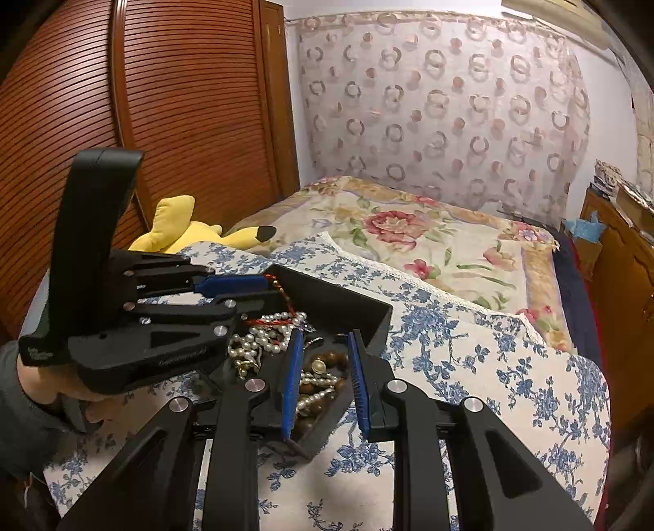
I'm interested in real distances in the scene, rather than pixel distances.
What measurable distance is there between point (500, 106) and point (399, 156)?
0.927m

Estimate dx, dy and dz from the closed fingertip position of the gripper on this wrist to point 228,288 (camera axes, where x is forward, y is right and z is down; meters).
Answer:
(0.050, -0.074, -0.027)

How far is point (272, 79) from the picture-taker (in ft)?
3.273

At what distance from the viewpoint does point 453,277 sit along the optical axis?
2.375ft

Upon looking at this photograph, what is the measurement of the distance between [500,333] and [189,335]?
0.924ft

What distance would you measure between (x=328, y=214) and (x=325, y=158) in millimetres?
1252

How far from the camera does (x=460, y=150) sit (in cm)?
148.1

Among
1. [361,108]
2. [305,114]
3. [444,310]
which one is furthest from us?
[305,114]

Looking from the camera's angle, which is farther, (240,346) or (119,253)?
(240,346)

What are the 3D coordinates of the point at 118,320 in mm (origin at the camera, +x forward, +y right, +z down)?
(90, -101, 22)

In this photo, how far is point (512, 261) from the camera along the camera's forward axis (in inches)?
29.82

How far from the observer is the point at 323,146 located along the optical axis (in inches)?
78.99

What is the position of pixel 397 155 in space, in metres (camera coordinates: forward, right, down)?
(1.758, 0.558, -0.936)

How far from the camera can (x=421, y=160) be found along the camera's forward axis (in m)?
1.684

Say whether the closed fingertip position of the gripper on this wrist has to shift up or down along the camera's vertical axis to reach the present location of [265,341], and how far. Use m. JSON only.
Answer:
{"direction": "down", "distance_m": 0.023}

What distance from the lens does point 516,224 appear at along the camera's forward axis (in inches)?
37.64

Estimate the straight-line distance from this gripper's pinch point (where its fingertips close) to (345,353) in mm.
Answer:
103

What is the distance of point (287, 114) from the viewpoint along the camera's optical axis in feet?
5.685

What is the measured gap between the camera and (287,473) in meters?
0.143

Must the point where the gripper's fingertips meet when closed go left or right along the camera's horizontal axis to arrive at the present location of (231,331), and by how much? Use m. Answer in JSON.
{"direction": "left", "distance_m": 0.052}

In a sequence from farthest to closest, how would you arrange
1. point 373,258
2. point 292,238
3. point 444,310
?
point 292,238, point 373,258, point 444,310

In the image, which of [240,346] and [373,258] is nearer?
[240,346]

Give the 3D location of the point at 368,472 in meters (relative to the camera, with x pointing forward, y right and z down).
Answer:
(0.140, 0.031, 0.143)

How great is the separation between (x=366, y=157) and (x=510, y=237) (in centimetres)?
137.7

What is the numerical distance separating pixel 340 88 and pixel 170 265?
6.844ft

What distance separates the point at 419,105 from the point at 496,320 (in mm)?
1661
